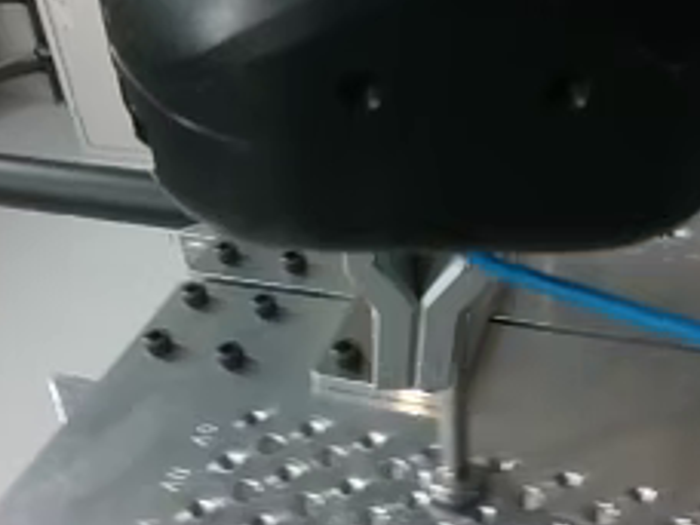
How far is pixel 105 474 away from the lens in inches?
11.28

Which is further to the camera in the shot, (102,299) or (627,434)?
(102,299)

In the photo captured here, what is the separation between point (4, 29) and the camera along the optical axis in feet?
7.116

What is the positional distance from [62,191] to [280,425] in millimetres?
272

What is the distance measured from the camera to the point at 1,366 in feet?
4.791

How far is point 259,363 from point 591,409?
113 millimetres

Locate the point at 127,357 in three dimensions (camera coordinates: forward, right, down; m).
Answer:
(0.335, -0.080, 0.034)

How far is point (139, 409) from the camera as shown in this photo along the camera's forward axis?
0.310 metres

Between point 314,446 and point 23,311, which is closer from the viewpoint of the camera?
point 314,446

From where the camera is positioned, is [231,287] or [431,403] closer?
[431,403]

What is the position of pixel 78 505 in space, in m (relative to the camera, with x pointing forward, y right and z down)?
(0.277, -0.082, 0.073)

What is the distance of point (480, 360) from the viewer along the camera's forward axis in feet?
1.040

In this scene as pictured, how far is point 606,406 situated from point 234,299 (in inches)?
5.69

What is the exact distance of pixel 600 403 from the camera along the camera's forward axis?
0.968ft

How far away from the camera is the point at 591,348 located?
12.51 inches

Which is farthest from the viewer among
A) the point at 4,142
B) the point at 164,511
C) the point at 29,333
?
the point at 4,142

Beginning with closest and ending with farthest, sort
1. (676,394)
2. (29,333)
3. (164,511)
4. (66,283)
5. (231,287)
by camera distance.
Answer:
(164,511) → (676,394) → (231,287) → (29,333) → (66,283)

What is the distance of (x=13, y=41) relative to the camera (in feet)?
7.166

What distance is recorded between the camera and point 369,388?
0.307 m

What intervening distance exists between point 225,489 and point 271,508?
0.016 metres

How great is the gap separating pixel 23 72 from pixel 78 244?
669mm

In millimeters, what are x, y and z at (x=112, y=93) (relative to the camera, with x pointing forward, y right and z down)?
(1898, -479, -339)

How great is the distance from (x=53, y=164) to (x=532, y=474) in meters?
0.353
